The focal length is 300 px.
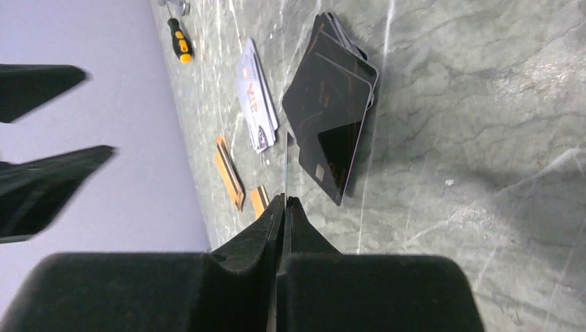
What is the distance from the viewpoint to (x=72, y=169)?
7.48 inches

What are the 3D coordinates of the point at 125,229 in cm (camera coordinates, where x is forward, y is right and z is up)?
(72.4, -42.1, -15.7)

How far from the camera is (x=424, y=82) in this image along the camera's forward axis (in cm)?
13.3

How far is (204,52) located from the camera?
0.416 m

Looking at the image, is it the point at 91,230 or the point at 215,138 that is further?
the point at 91,230

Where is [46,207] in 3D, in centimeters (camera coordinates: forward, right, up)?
(20.7, -17.6, -3.0)

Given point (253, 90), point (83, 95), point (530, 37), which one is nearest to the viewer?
point (530, 37)

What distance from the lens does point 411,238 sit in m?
0.161

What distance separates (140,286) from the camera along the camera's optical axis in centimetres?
3.1

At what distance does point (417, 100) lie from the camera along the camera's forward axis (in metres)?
0.138

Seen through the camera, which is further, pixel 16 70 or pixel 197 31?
pixel 197 31

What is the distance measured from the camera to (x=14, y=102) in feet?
0.678

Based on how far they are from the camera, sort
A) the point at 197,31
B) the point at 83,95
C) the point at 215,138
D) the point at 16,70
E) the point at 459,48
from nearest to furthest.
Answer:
1. the point at 459,48
2. the point at 16,70
3. the point at 197,31
4. the point at 215,138
5. the point at 83,95

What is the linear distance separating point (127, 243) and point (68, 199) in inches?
23.71

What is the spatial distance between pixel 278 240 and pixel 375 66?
108mm

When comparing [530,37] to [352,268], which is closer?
[352,268]

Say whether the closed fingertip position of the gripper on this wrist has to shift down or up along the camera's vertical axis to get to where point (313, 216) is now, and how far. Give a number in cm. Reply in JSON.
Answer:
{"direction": "down", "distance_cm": 2.5}

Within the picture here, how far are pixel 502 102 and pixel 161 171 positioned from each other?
77.6 centimetres

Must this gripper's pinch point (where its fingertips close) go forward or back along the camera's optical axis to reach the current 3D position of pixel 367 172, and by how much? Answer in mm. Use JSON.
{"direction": "forward", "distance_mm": 31}

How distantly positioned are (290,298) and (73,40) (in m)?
0.859

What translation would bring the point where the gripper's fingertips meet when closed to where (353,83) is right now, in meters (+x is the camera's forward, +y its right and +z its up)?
(0.012, 0.035, 0.062)

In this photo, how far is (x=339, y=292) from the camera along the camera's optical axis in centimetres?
3.0

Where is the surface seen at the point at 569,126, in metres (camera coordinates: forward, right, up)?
(0.092, 0.084, 0.012)

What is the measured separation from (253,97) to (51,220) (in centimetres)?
18.5

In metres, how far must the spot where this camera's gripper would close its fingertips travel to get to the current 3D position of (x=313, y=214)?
0.107

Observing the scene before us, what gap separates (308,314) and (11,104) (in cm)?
27.4

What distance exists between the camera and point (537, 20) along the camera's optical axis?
9.3 centimetres
